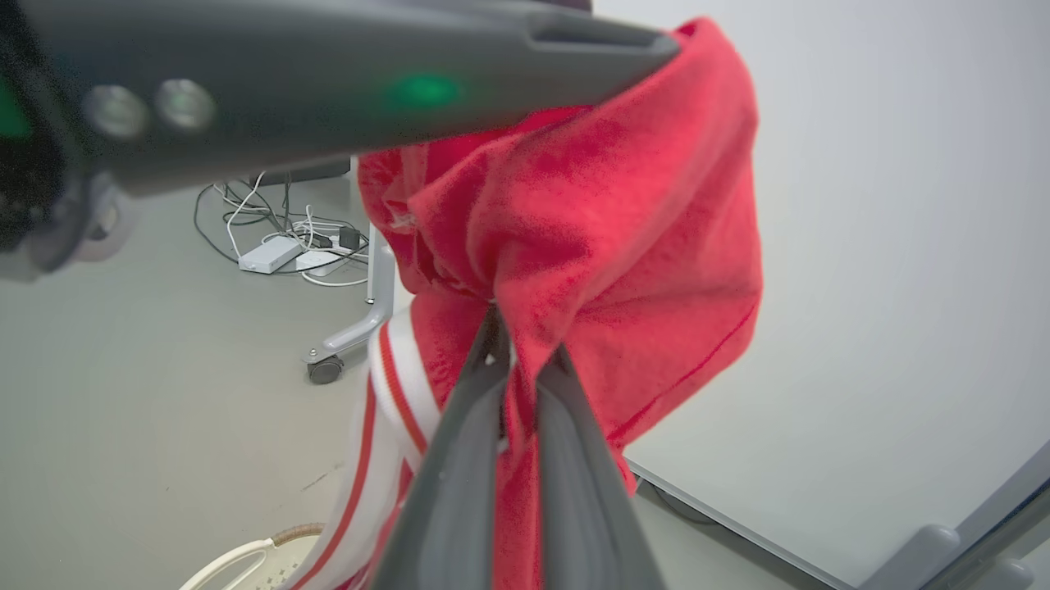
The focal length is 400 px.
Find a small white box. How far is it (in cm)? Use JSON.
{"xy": [279, 251], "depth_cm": 118.1}
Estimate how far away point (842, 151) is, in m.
0.421
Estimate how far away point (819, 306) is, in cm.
47.4
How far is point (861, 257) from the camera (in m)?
0.438
